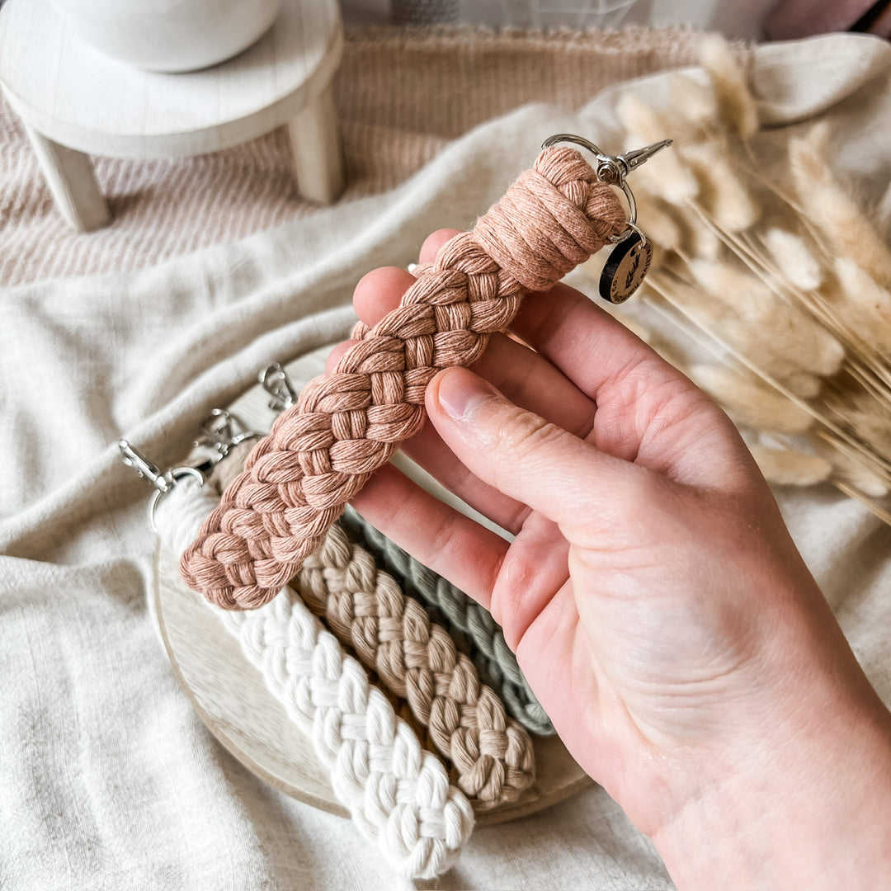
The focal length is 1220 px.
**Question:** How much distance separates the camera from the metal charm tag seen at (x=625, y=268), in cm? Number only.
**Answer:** 32.0

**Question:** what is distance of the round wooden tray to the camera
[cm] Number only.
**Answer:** 36.2

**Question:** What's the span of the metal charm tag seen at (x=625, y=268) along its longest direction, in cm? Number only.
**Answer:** 1.9

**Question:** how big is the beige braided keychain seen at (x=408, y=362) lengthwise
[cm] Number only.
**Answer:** 17.0

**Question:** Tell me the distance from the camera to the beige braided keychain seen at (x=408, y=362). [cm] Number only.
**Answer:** 31.8

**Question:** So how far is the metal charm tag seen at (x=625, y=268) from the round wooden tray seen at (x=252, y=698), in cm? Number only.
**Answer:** 16.6

